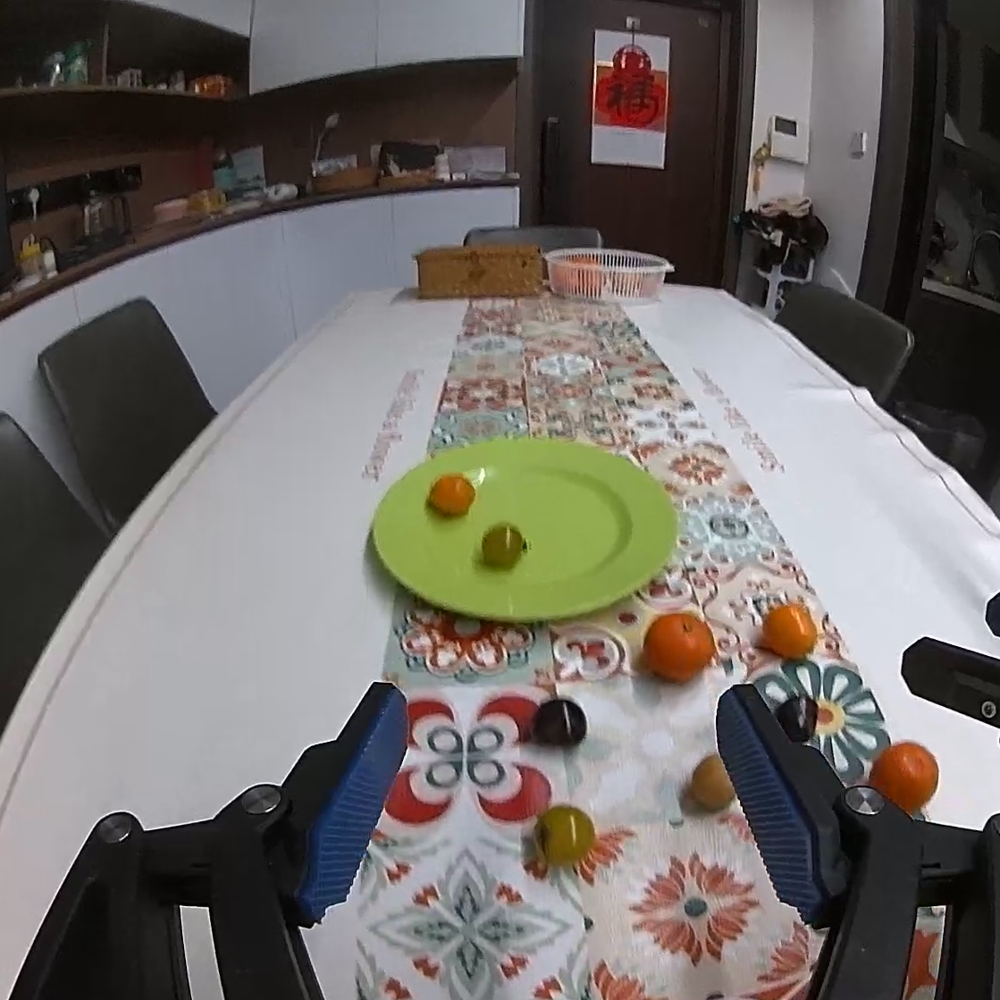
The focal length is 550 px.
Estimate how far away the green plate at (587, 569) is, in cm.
38.8
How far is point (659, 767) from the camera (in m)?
0.259
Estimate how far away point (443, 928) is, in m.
0.191
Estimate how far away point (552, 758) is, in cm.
26.4
